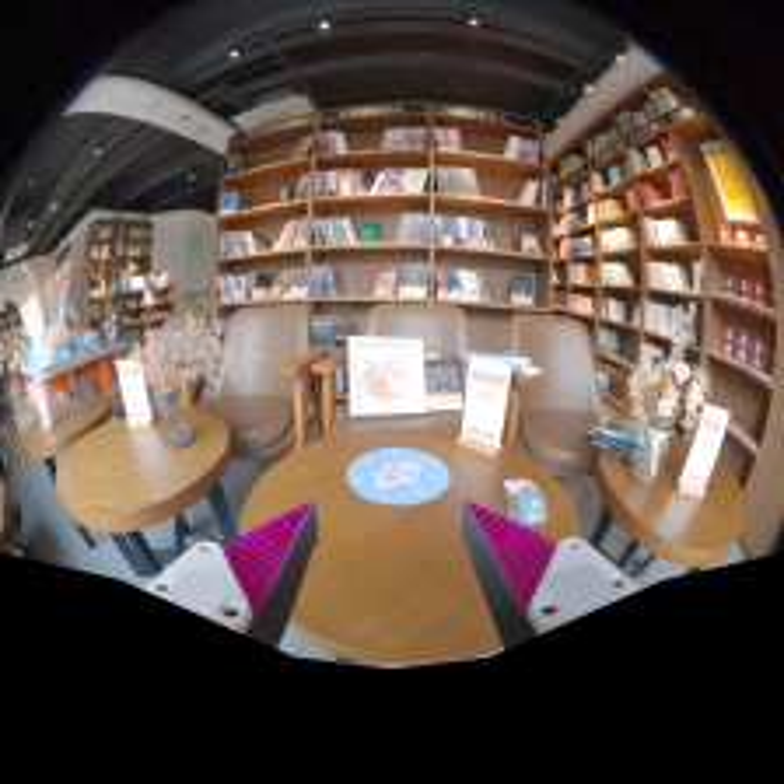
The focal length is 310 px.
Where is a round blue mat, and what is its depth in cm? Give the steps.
Pixel: (400, 477)
Endpoints: (348, 477), (449, 477)
Size in the image = 449 - 348 = 101 px
Physical size ≈ 19.9 cm
Distance from the camera = focal length · physical size / size in the image = 310 · 19.9 / 101 = 61.1 cm
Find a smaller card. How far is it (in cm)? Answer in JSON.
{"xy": [488, 414], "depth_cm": 66.7}
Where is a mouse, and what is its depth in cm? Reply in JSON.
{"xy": [523, 502], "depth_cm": 45.0}
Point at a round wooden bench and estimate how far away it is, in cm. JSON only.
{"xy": [393, 579], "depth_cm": 34.8}
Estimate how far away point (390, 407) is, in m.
1.118
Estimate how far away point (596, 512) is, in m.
1.163
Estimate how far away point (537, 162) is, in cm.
153.5
